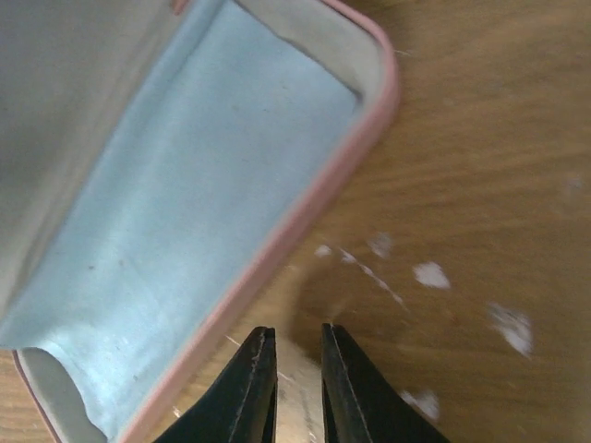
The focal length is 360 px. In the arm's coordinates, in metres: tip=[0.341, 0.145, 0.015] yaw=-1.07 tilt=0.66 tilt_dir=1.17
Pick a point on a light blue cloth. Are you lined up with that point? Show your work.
Light blue cloth: pixel (235, 120)
Going straight down, the gripper lands at: (307, 341)
Offset right in the picture ≈ -0.023 m
Offset up in the picture ≈ 0.065 m
Picture right, in the arm's axes = (cos(yaw), sin(yaw)) = (cos(-1.07), sin(-1.07)) = (0.480, -0.877)
Picture up, in the arm's axes = (-sin(yaw), cos(yaw)) = (0.877, 0.480)
Move = offset right × picture right + offset up × picture up = -0.023 × (0.480, -0.877) + 0.065 × (0.877, 0.480) = (0.046, 0.051) m
Goal = tip + move = (0.341, 0.145) + (0.046, 0.051) = (0.387, 0.196) m
Distance to move = √(0.046² + 0.051²) = 0.069 m
Lined up (within 0.02 m)? 0.069 ≥ 0.02, so no
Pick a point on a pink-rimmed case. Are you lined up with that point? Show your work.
Pink-rimmed case: pixel (337, 41)
Going straight down, the gripper lands at: (307, 341)
Offset right in the picture ≈ 0.011 m
Offset up in the picture ≈ 0.082 m
Picture right, in the arm's axes = (cos(yaw), sin(yaw)) = (cos(-1.07), sin(-1.07)) = (0.480, -0.877)
Picture up, in the arm's axes = (-sin(yaw), cos(yaw)) = (0.877, 0.480)
Move = offset right × picture right + offset up × picture up = 0.011 × (0.480, -0.877) + 0.082 × (0.877, 0.480) = (0.077, 0.030) m
Goal = tip + move = (0.341, 0.145) + (0.077, 0.030) = (0.418, 0.175) m
Distance to move = √(0.077² + 0.030²) = 0.083 m
Lined up (within 0.02 m)? 0.083 ≥ 0.02, so no
